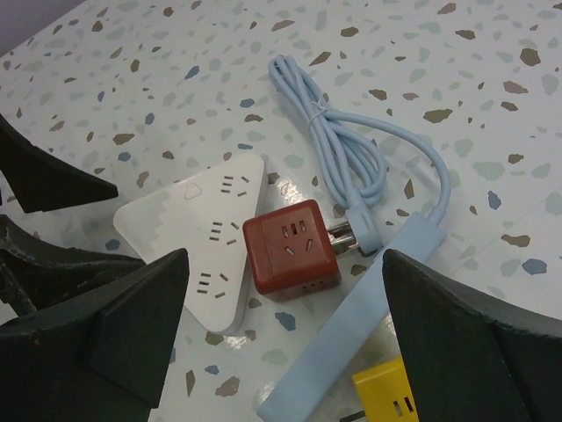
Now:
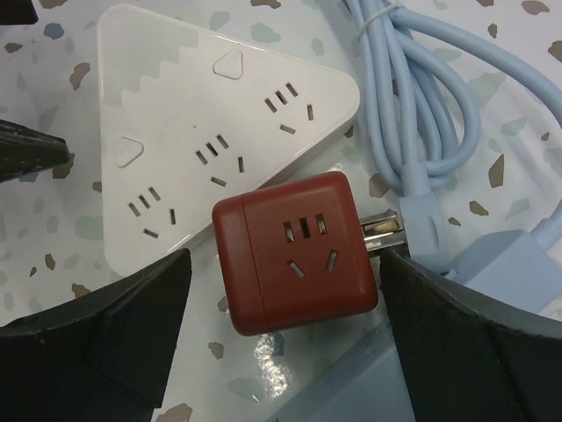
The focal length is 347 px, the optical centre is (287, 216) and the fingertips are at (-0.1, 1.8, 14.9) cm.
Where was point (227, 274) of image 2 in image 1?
[252, 260]
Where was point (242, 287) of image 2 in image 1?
[260, 265]
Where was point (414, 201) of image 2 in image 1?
[353, 209]
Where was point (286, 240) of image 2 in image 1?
[284, 236]
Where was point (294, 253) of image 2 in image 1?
[288, 243]
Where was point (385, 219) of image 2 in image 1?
[343, 226]
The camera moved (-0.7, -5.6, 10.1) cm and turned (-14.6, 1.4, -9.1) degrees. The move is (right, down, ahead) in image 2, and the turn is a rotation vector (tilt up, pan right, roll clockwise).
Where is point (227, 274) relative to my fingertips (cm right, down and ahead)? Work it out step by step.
Same point in image 1: (252, 260)
Lens distortion: small
Without the rotation = (252, 260) rotated by (14.6, -1.4, 9.1) degrees = (244, 165)
Parallax in y = 165 - 274 = -109 px
Pixels from centre = 165 - 216 = -51 px
Depth = (focal length * move down - pixels from centre * move ahead) / parallax = (347 * (-5.6) - (-51) * 10.1) / (-109) = (-1943.2 - (-515.1)) / (-109) = -1428.1 / (-109) = 13.1 cm
Right of the camera = (x - centre x) * depth / focal length = (227 - 287) * 13.1 / 347 = -2.3 cm
Down from the camera = (y - centre y) * depth / focal length = (274 - 216) * 13.1 / 347 = 2.2 cm
Offset = (right, down, depth) - fingertips = (-2.3, 2.2, 13.1) - (-0.1, 1.8, 14.9) = (-2.2, 0.4, -1.8) cm
Between the fingers? maybe
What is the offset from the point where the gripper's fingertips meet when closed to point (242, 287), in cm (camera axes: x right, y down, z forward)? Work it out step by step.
Same point in image 1: (260, 265)
Lens distortion: small
Without the rotation = (260, 265) rotated by (14.6, -1.4, 9.1) degrees = (251, 171)
Parallax in y = 171 - 287 = -116 px
Pixels from centre = 171 - 216 = -45 px
Depth = (focal length * move down - pixels from centre * move ahead) / parallax = (347 * (-5.6) - (-45) * 10.1) / (-116) = (-1943.2 - (-454.5)) / (-116) = -1488.7 / (-116) = 12.8 cm
Right of the camera = (x - centre x) * depth / focal length = (242 - 287) * 12.8 / 347 = -1.7 cm
Down from the camera = (y - centre y) * depth / focal length = (287 - 216) * 12.8 / 347 = 2.6 cm
Offset = (right, down, depth) - fingertips = (-1.7, 2.6, 12.8) - (-0.1, 1.8, 14.9) = (-1.6, 0.8, -2.1) cm
Between the fingers? maybe
